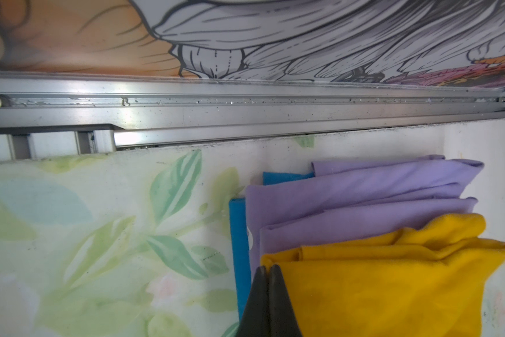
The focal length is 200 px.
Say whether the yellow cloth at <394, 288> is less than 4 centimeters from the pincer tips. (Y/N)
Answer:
N
